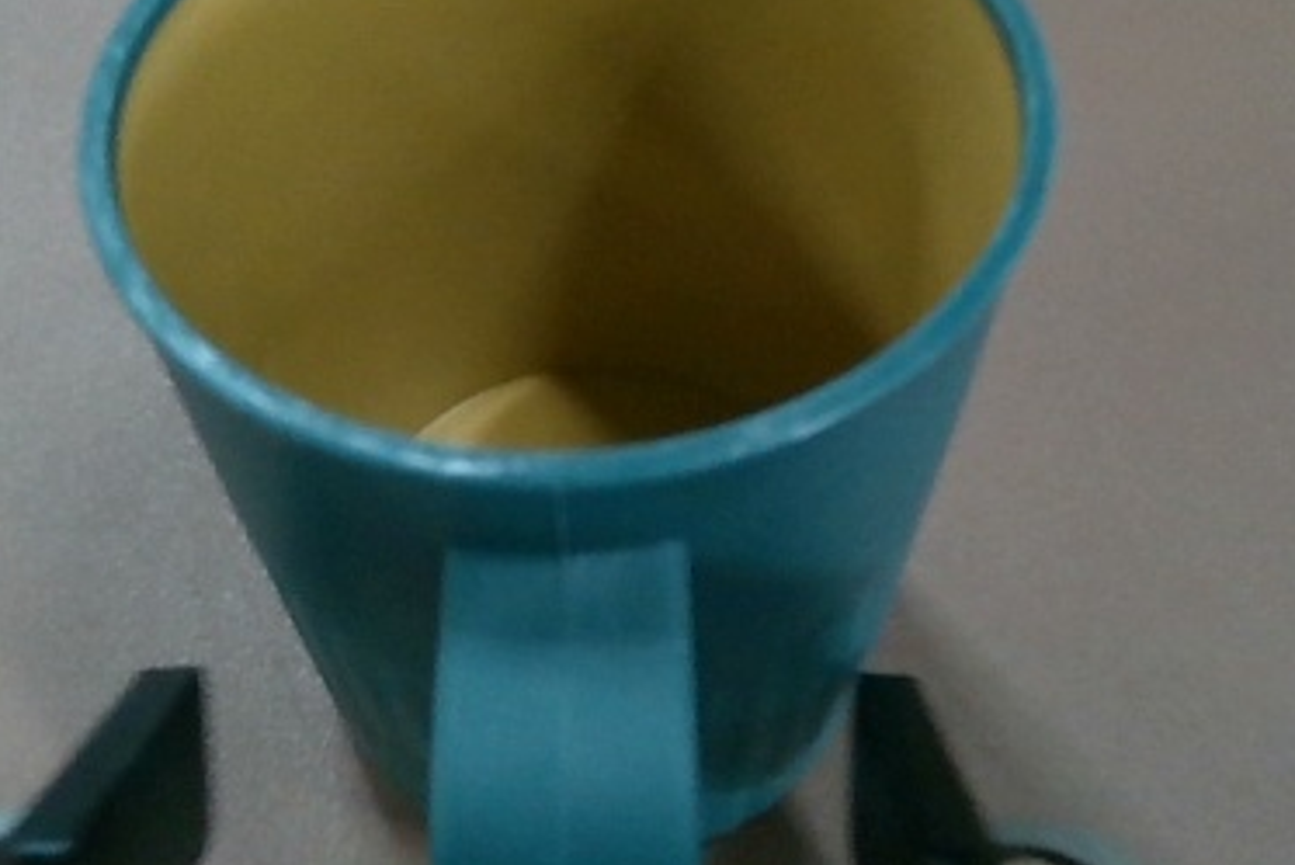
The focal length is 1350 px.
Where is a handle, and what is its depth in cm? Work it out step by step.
Pixel: (567, 769)
Edge pixels: (432, 811), (696, 811)
Apparent size = 696 - 432 = 264 px
Real size ~ 1.7 cm
Depth = focal length * real size / apparent size = 1350 * 1.7 / 264 = 8.7 cm
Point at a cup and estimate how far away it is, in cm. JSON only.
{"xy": [567, 168], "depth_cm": 17.4}
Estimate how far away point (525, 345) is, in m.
0.202
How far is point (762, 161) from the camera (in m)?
0.165
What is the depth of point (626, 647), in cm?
9.1
